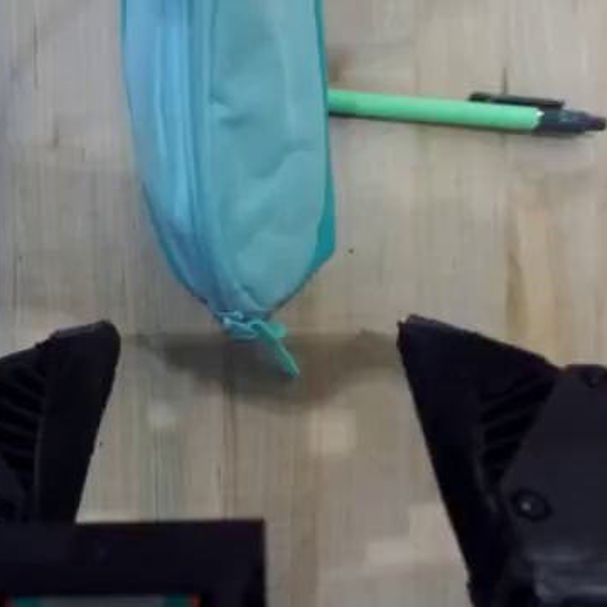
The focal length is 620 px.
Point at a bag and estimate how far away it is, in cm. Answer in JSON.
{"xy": [223, 56], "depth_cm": 19.8}
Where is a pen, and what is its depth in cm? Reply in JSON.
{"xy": [504, 112], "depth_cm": 28.6}
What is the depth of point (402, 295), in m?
0.293
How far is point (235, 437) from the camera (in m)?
0.288
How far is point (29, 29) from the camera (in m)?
0.279
